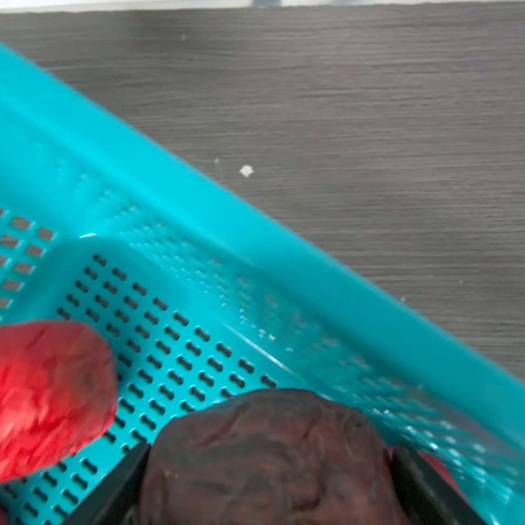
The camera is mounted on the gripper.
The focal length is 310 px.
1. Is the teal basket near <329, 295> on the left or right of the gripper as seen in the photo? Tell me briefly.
Looks like right.
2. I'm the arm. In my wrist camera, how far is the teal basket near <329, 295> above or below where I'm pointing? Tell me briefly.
5.0 cm up relative to the gripper axis.
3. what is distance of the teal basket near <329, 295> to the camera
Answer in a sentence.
I'd estimate 7.7 cm.
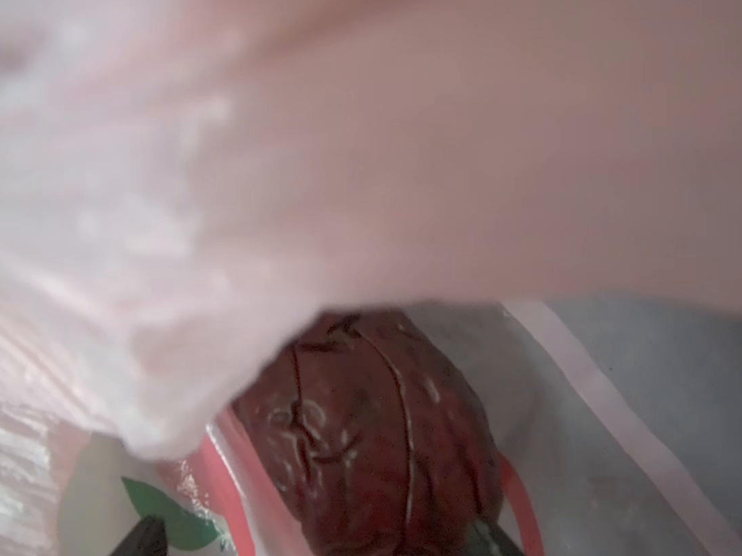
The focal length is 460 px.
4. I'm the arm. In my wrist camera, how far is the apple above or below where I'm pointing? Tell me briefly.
0.9 cm up relative to the gripper axis.
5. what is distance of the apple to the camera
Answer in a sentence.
I'd estimate 10.1 cm.
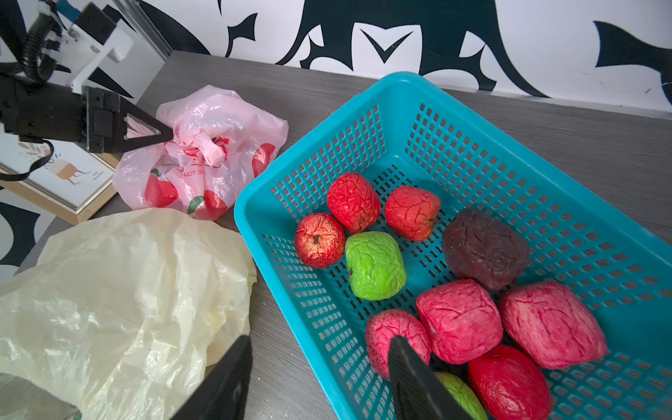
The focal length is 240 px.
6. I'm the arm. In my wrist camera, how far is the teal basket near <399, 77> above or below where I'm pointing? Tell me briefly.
9.5 cm up relative to the gripper axis.
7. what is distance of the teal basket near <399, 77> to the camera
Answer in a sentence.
I'd estimate 27.4 cm.
